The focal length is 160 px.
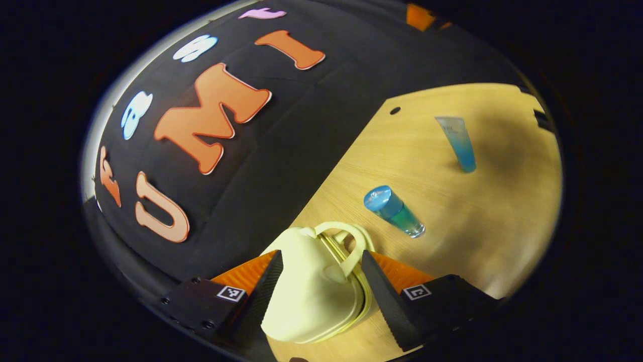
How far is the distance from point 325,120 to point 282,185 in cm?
35.9

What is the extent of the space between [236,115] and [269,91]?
0.160 meters

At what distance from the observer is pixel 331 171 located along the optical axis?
737mm

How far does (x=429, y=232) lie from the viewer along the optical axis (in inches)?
9.77

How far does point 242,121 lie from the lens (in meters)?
0.488

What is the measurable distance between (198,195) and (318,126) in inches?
23.31

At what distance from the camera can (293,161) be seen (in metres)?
0.646

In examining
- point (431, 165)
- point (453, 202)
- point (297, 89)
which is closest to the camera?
point (453, 202)

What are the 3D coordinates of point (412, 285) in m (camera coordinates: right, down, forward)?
(0.056, 0.070, 0.067)

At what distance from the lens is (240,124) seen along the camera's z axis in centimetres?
50.0

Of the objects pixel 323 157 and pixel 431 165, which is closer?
pixel 431 165

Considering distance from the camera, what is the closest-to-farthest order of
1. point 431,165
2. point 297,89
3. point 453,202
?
point 453,202
point 431,165
point 297,89

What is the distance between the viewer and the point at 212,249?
56.6 cm

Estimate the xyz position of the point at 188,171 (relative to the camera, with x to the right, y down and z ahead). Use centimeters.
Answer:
(-50.5, -5.4, 45.8)

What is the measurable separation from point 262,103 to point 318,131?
26.5 cm

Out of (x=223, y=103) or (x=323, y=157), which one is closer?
(x=223, y=103)

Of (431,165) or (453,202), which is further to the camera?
(431,165)

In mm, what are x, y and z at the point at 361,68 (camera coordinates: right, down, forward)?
(214, -697, 619)

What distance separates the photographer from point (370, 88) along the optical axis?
0.682 meters

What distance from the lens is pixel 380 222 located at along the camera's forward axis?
36.9cm

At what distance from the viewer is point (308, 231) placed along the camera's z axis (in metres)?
0.339

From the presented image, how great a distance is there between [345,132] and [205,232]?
81.6 centimetres

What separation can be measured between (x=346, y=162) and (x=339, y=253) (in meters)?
0.471
